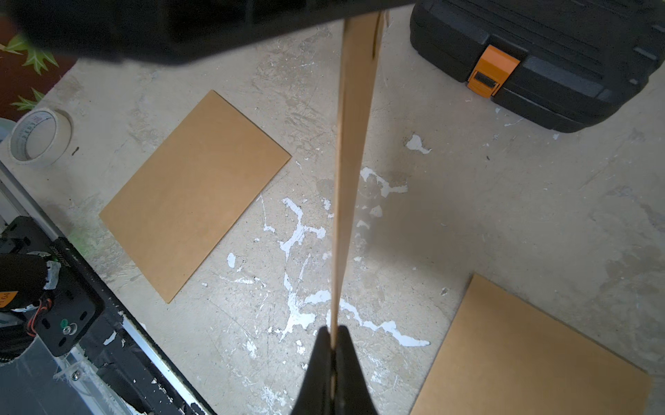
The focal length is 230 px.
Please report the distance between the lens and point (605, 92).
Close to 22.9 cm.
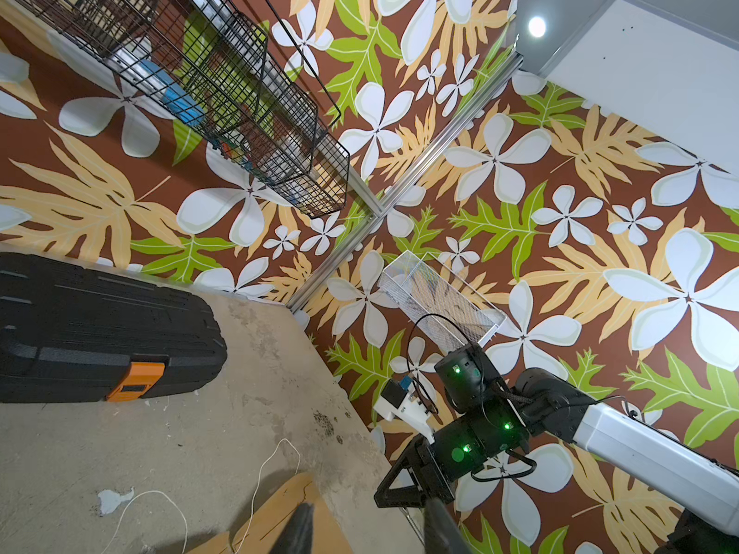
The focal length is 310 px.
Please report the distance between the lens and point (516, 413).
Close to 38.7 cm.
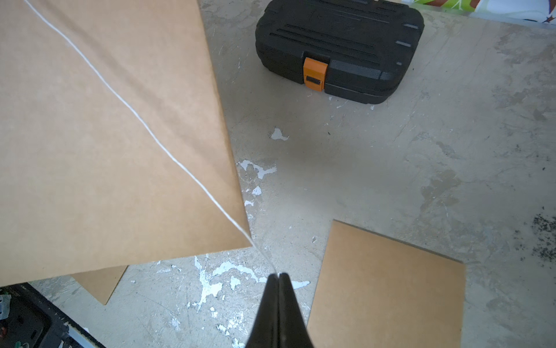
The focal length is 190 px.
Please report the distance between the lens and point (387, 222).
Close to 28.2 cm.
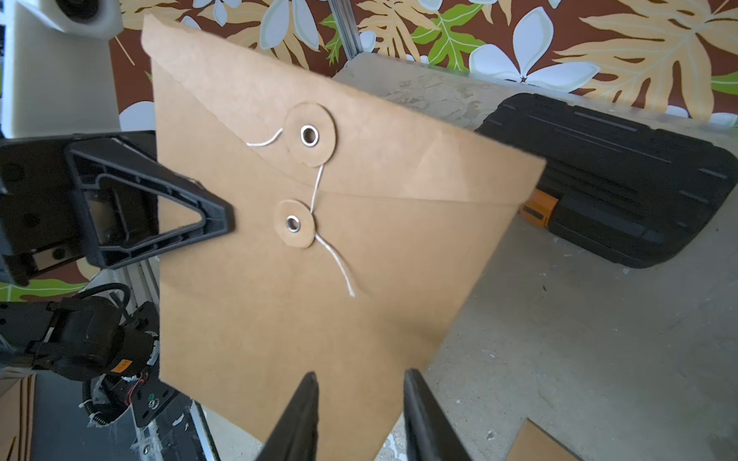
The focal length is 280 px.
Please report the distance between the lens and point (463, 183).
Close to 10.3 cm.
